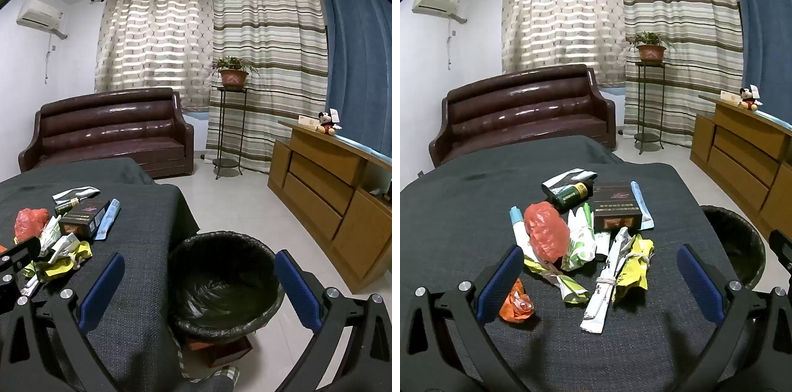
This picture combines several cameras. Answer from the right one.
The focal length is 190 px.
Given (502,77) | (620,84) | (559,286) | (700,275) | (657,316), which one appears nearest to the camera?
(700,275)

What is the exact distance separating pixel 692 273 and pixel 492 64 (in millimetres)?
2679

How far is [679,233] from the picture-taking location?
7.81 inches

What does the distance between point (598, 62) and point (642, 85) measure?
0.616 meters

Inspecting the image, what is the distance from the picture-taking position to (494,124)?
1.653 metres

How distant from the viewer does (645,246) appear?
0.173 m

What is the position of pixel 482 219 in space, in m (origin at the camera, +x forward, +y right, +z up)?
(0.234, -0.167, -0.034)

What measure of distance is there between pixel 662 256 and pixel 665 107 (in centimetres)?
201.1

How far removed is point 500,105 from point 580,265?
2.110 metres

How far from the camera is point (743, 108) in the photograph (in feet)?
2.615

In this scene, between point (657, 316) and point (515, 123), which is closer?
point (657, 316)

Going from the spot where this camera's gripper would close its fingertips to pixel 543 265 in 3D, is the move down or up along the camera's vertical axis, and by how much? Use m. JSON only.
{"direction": "down", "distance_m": 0.029}

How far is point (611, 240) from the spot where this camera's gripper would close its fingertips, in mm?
59

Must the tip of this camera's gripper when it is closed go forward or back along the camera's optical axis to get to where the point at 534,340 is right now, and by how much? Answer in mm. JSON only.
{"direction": "back", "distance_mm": 20}

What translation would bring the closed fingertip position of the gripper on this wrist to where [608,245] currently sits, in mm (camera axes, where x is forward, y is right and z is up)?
(46, 9, -14)

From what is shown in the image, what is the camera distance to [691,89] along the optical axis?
4.955ft

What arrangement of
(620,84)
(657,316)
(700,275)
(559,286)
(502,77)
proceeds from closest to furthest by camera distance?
1. (700,275)
2. (657,316)
3. (559,286)
4. (502,77)
5. (620,84)

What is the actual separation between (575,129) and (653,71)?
41.84 inches

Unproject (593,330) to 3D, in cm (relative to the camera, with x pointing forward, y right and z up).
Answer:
(11.7, -0.2, -10.5)

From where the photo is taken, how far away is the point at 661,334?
11.1cm

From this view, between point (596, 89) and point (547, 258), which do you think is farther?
point (596, 89)

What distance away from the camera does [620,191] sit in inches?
9.17

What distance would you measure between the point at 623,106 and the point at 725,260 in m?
2.276

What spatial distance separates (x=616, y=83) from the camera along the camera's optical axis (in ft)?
6.374

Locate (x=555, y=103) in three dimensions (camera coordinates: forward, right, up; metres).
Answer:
(1.842, -0.447, 1.018)

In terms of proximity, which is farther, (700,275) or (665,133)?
(665,133)

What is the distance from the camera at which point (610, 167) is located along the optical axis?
334 millimetres
